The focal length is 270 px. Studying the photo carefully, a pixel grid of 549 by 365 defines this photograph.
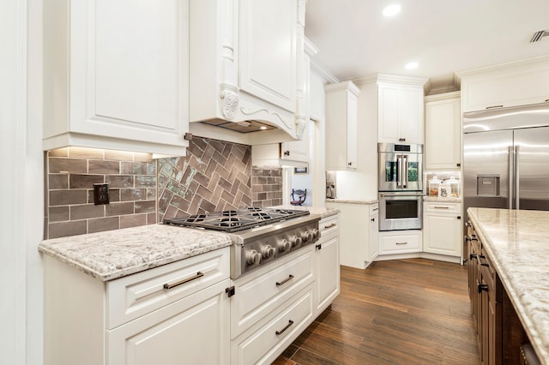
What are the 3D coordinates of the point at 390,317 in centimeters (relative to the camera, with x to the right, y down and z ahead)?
(103, 120, 241)

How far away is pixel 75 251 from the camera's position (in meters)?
1.09

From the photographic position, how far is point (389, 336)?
83.7 inches

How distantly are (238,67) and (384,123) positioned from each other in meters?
3.12

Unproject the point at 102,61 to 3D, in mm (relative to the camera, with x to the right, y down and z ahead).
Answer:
(-764, -539, 1210)

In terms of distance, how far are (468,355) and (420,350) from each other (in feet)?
1.00

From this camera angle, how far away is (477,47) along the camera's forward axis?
3240 mm

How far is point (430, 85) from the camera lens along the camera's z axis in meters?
4.49

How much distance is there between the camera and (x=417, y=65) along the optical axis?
3.75m

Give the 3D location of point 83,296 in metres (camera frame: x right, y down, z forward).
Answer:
(-0.71, 0.43, 1.01)

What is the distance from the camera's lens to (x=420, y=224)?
417cm

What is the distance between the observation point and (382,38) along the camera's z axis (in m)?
3.03

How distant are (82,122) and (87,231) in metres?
0.60

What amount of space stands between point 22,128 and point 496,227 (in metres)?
2.44

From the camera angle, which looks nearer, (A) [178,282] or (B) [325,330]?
(A) [178,282]

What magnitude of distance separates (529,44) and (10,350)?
16.8ft

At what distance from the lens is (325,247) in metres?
2.39

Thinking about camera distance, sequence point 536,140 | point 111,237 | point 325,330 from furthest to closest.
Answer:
point 536,140
point 325,330
point 111,237

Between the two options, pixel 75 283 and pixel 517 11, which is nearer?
pixel 75 283

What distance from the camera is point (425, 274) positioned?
3.51 meters

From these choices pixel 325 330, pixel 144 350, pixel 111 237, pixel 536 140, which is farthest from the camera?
pixel 536 140

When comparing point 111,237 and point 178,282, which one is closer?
point 178,282

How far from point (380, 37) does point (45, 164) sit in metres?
3.22
